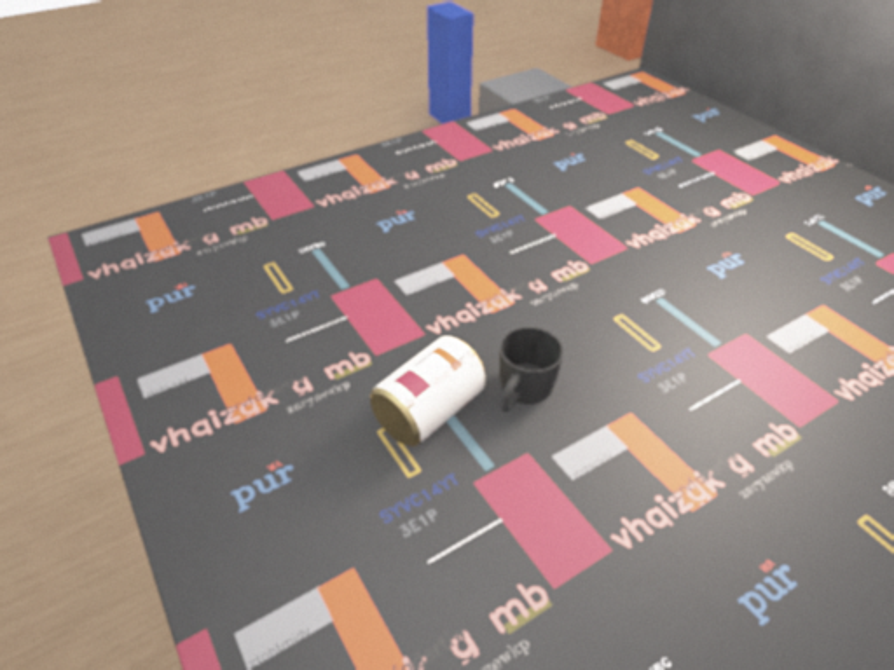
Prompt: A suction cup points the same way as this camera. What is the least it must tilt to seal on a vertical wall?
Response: Around 44°.

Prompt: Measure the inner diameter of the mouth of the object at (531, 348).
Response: Around 66 millimetres.

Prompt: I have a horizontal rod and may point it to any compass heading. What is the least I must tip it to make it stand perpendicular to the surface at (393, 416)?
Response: Around 1°.

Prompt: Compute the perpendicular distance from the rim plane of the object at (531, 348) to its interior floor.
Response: Around 55 millimetres.

